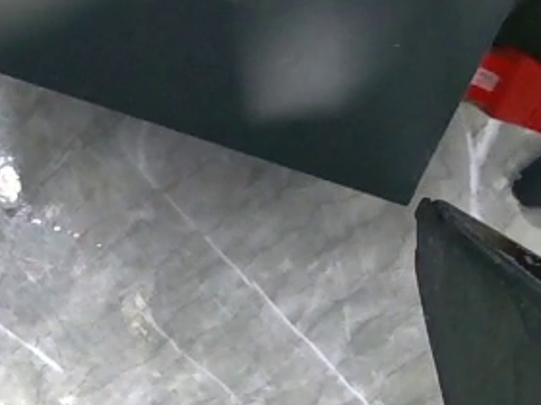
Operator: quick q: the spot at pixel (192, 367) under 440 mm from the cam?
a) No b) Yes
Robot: b
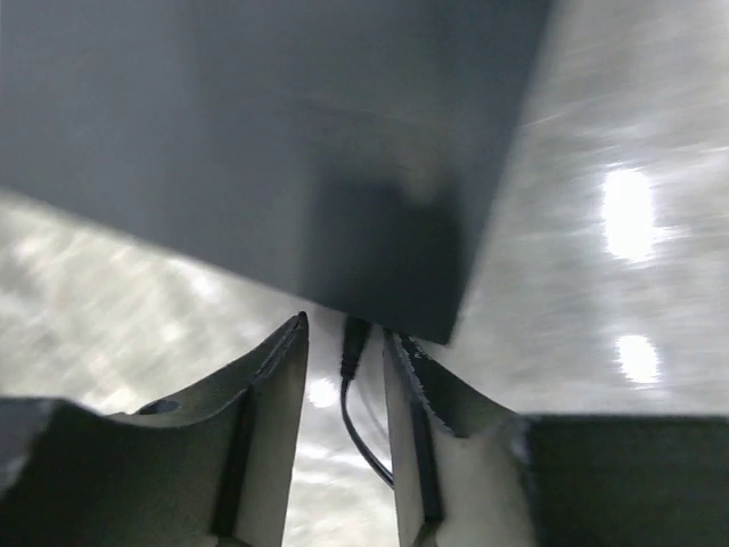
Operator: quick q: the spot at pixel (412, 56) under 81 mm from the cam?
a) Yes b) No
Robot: b
